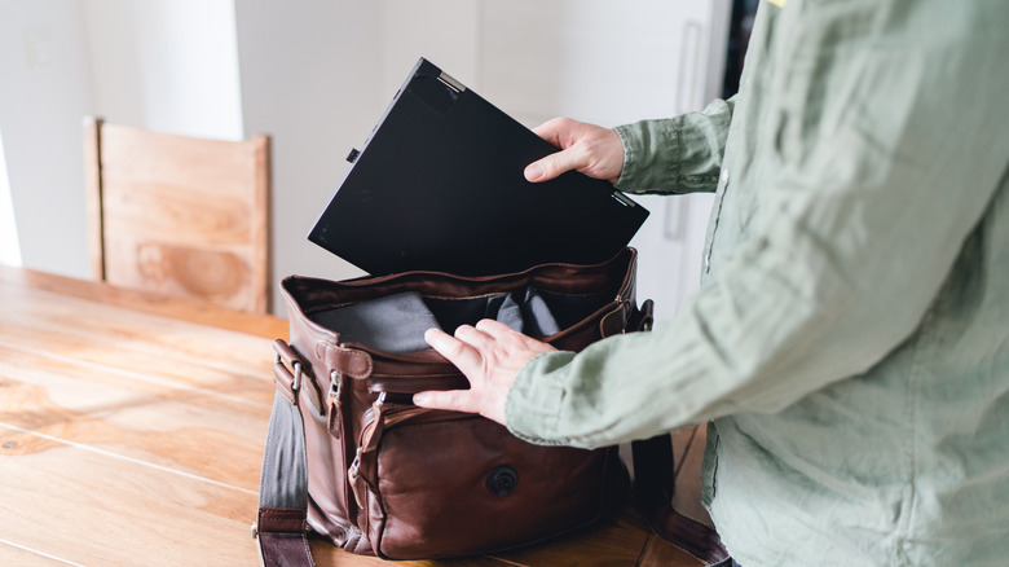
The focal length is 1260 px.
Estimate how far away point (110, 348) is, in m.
1.622
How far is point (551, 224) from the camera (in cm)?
134.1
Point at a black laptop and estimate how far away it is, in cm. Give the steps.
Location: (463, 193)
Edge pixels: (347, 175), (642, 222)
Size in the image = sqrt((642 - 347)^2 + (222 - 175)^2) = 299 px
Real size ≈ 30.7 cm
Distance = focal length * real size / size in the image = 1260 * 30.7 / 299 = 129.4 cm
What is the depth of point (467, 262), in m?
1.346
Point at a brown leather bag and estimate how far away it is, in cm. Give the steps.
Location: (419, 451)
Edge pixels: (260, 489), (648, 322)
Size in the image = sqrt((648 - 260)^2 + (489 - 322)^2) = 422 px
Real size ≈ 40.4 cm
Distance = focal length * real size / size in the image = 1260 * 40.4 / 422 = 120.6 cm
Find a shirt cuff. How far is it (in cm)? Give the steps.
Location: (538, 399)
Edge pixels: (525, 440), (554, 351)
Size in the image = sqrt((554 - 525)^2 + (440 - 351)^2) = 94 px
Real size ≈ 7.7 cm
Distance = focal length * real size / size in the image = 1260 * 7.7 / 94 = 103.2 cm
